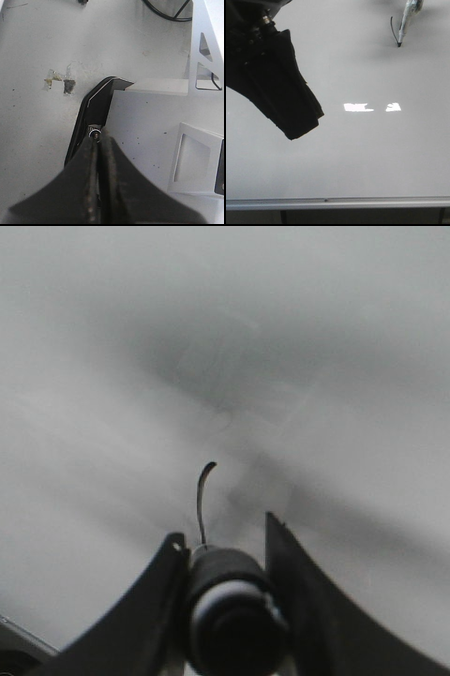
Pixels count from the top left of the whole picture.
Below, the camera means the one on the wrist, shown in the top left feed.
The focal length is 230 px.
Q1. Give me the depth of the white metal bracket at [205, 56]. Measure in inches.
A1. 16.5 in

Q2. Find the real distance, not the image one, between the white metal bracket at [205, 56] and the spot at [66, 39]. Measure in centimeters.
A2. 72.2 cm

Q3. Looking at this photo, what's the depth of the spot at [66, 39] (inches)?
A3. 39.3 in

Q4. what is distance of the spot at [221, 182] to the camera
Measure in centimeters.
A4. 29.8 cm

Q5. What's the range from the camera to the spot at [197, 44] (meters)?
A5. 0.413 m

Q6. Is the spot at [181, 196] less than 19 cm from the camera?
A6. nope

